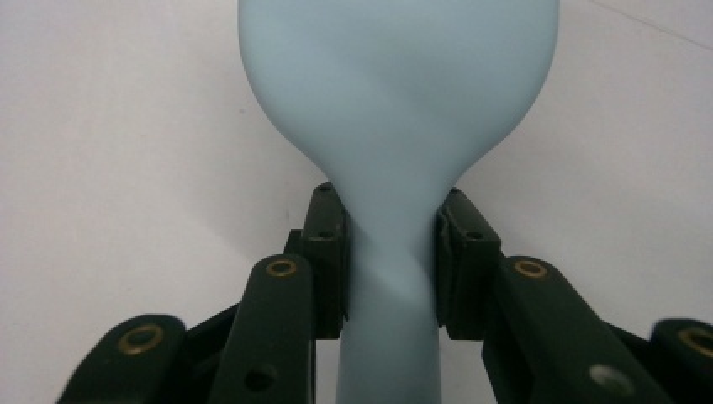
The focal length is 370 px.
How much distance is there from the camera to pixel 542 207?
0.482 ft

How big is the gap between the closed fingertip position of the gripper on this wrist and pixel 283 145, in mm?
70

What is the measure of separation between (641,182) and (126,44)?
0.795 feet

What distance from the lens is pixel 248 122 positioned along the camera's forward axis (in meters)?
0.164

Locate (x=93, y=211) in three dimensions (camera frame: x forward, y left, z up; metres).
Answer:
(0.156, 0.113, -0.004)

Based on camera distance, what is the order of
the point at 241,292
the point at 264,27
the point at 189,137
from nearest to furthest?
the point at 264,27 → the point at 241,292 → the point at 189,137

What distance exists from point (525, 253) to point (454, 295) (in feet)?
0.272

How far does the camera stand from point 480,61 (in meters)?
0.063

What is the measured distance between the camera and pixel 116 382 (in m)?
0.049

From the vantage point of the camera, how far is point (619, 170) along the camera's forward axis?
149 millimetres

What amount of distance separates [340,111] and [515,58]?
0.032 metres

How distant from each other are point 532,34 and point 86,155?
0.600ft

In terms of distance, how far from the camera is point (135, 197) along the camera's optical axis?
0.157 m

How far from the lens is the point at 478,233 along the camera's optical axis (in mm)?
72

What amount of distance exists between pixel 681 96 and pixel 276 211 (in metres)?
0.181

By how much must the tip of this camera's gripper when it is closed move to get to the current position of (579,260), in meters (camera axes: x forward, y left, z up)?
(0.028, -0.078, -0.016)

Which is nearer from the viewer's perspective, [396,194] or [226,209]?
[396,194]

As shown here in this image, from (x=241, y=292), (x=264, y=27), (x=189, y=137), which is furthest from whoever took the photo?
(x=189, y=137)

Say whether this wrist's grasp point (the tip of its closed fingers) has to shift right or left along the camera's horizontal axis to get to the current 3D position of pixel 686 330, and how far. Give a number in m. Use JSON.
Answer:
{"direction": "right", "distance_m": 0.043}

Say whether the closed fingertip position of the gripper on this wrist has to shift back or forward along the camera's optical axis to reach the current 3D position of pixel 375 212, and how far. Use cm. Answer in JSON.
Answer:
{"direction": "back", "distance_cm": 3.7}

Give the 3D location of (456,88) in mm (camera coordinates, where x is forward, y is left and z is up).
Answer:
(64, -18, 20)

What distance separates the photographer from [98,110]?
0.170 m

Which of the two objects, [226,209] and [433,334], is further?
[226,209]

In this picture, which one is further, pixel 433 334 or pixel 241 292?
pixel 241 292

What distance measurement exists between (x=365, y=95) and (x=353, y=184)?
0.018 m

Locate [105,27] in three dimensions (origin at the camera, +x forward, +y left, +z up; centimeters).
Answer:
(18.3, 12.7, 8.8)

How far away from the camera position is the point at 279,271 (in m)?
0.069
